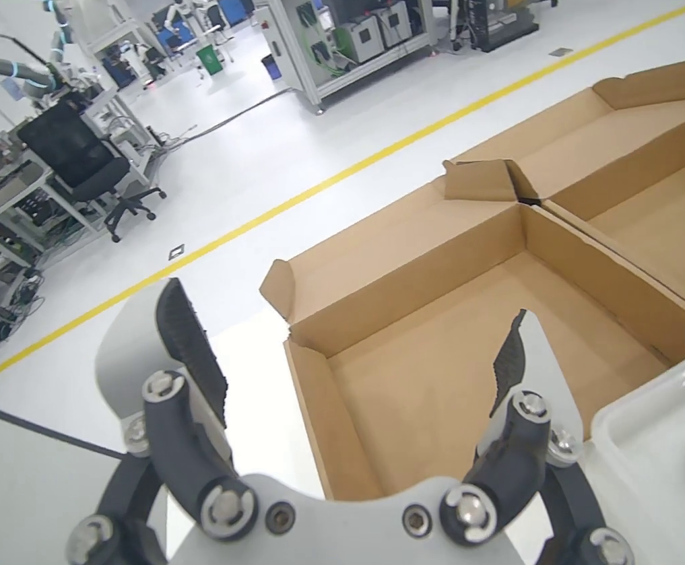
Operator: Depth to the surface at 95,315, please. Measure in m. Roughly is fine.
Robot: 2.1m
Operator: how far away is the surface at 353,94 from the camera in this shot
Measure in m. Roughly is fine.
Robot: 2.9m
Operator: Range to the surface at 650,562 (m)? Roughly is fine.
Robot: 0.2m
